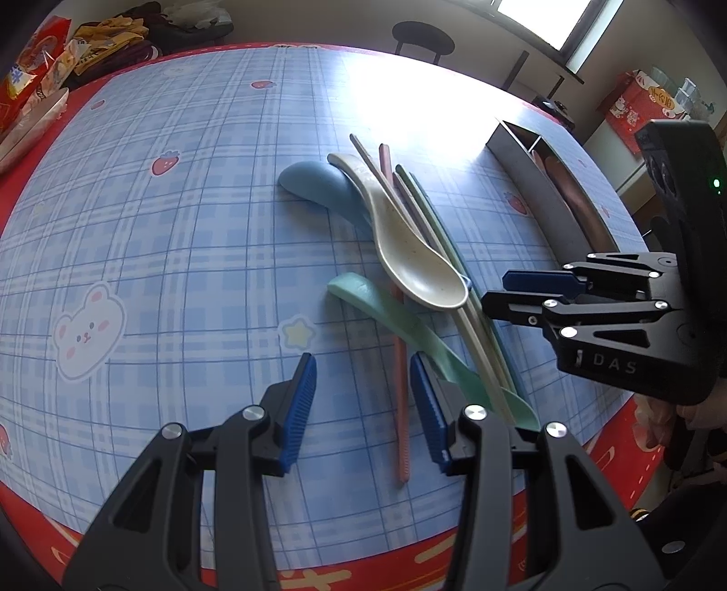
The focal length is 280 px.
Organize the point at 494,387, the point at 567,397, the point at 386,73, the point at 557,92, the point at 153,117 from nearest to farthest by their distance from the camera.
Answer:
the point at 494,387
the point at 567,397
the point at 153,117
the point at 386,73
the point at 557,92

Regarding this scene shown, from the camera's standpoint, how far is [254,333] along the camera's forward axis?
134mm

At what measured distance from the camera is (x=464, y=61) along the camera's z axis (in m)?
0.957

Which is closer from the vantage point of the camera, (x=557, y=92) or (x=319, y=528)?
(x=319, y=528)

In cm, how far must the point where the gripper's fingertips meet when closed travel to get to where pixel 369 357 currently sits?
1.4

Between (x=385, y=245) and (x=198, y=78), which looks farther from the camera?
(x=198, y=78)

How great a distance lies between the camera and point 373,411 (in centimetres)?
13.2

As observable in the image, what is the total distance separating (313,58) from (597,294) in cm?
45.4

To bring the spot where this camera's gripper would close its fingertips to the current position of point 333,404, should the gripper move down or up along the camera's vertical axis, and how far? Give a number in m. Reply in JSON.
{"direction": "down", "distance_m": 0.020}

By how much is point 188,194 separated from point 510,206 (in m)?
0.280

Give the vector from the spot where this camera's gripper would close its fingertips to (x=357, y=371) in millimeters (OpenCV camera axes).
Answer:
(-3, 6, 9)

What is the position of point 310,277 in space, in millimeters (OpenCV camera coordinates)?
(-30, -8, 156)

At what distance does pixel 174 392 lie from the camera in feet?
0.360

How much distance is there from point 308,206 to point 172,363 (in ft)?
0.417

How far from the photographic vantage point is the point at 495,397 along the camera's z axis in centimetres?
13.5

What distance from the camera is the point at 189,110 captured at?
0.201 meters

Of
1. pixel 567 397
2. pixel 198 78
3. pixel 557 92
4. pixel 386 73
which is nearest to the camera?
pixel 567 397

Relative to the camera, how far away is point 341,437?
0.123 metres

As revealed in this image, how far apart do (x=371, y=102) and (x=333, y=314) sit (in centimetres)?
25.9

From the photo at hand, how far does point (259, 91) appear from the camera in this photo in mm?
235

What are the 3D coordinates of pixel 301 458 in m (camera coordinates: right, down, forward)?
(-0.029, 0.079, 0.113)

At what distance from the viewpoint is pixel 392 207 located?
161 mm

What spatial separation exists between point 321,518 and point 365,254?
0.151 meters

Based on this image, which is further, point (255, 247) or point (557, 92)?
point (557, 92)

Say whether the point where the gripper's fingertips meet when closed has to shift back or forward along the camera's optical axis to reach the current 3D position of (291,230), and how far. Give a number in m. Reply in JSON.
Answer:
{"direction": "forward", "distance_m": 0.035}

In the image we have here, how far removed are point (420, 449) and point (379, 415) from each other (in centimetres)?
3.0

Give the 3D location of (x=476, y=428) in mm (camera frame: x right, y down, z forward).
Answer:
(33, 39, 70)
